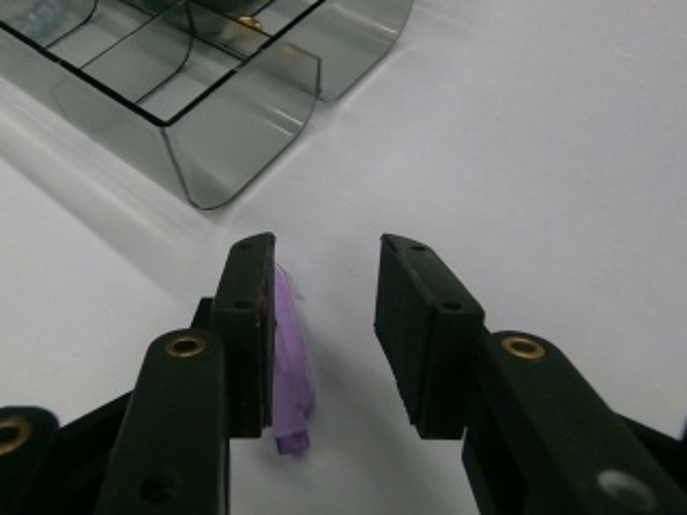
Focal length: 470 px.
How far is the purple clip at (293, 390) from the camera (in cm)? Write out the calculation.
True size ≈ 3.8 cm
Opposite edges: (293, 303), (293, 453)
Apparent size = 453 − 303 = 150 px
Distance = focal length × true size / apparent size = 470 × 3.8 / 150 = 11.9 cm
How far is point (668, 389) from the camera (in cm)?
11.6
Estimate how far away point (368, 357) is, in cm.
12.4
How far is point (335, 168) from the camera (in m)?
0.158
